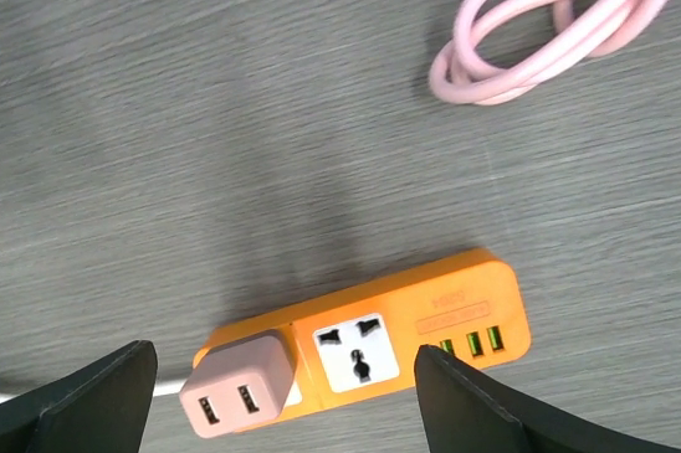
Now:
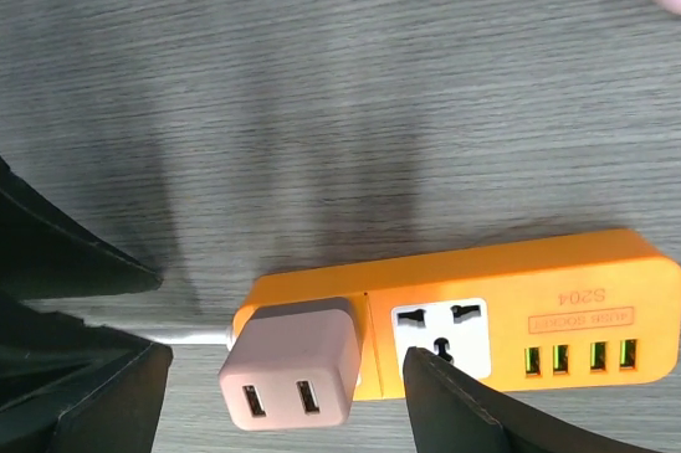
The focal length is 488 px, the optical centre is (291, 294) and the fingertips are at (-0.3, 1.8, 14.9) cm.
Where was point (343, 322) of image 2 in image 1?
[273, 342]
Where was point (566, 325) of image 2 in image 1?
[443, 323]
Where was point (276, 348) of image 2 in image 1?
[222, 367]
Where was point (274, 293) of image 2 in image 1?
[223, 337]
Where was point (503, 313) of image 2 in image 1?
[396, 321]
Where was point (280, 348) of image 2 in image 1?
[225, 367]
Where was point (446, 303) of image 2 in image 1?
[353, 321]
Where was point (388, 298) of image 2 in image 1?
[308, 324]
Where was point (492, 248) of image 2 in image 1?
[385, 278]
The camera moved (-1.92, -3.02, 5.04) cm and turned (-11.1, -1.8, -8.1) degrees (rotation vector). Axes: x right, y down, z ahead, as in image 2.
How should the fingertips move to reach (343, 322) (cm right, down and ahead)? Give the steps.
Same point in image 1: (273, 342)
Lens distortion: small
Corrected for the turn = (273, 342) rotated by (11.1, 1.8, 8.1) degrees = (288, 246)
Disparity in y = 246 − 322 = -76 px
Pixels from centre = 246 − 294 = -48 px
Depth = (focal length × move down − pixels from centre × move ahead) ÷ disparity = (488 × (-3.02) − (-48) × 5.04) ÷ (-76) = (-1473.76 − (-241.92)) ÷ (-76) = -1231.84 ÷ (-76) = 16.2 cm
Right of the camera = (x − centre x) × depth ÷ focal length = (343 − 291) × 16.2 ÷ 488 = 1.7 cm
Down from the camera = (y − centre y) × depth ÷ focal length = (322 − 294) × 16.2 ÷ 488 = 0.9 cm
Offset = (right, down, depth) − fingertips = (1.7, 0.9, 16.2) − (-0.3, 1.8, 14.9) = (2.0, -0.9, 1.3) cm
Is that point where the fingertips would close? no
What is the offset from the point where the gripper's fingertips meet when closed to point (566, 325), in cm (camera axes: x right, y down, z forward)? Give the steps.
Same point in image 1: (443, 323)
Lens distortion: small
Corrected for the turn = (443, 323) rotated by (11.1, 1.8, 8.1) degrees = (462, 251)
Disparity in x = 462 − 566 = -104 px
Pixels from centre = 462 − 291 = 171 px
Depth = (focal length × move right − pixels from centre × move ahead) ÷ disparity = (488 × (-1.92) − 171 × 5.04) ÷ (-104) = (-936.96 − 861.84) ÷ (-104) = -1798.8 ÷ (-104) = 17.3 cm
Right of the camera = (x − centre x) × depth ÷ focal length = (566 − 291) × 17.3 ÷ 488 = 9.7 cm
Down from the camera = (y − centre y) × depth ÷ focal length = (325 − 294) × 17.3 ÷ 488 = 1.1 cm
Offset = (right, down, depth) − fingertips = (9.7, 1.1, 17.3) − (-0.3, 1.8, 14.9) = (10.0, -0.7, 2.4) cm
Is that point where the fingertips would close? no
